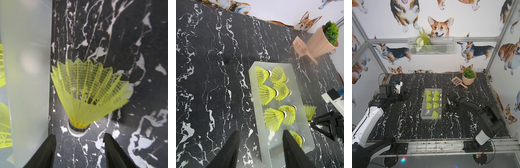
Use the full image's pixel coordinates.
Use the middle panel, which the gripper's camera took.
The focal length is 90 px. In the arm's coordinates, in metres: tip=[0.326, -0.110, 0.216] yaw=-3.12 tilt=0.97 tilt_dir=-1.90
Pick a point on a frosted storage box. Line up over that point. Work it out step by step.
Frosted storage box: at (273, 146)
Going straight down, the gripper lands at: (228, 129)
Offset right in the image ≈ 0.146 m
Offset up in the image ≈ -0.049 m
Image right, in the arm's axes = (cos(yaw), sin(yaw)) = (cos(-3.12), sin(-3.12)) = (-1.000, -0.022)
Image up, in the arm's axes = (-sin(yaw), cos(yaw)) = (0.022, -1.000)
Move = offset right × image right + offset up × image up = 0.146 × (-1.000, -0.022) + (-0.049) × (0.022, -1.000) = (-0.147, 0.046) m
Goal = tip + move = (0.326, -0.110) + (-0.147, 0.046) = (0.179, -0.064) m
Distance to move = √((-0.147)² + 0.046²) = 0.154 m
Lined up already (within 0.02 m)? 0.154 ≥ 0.02, so no
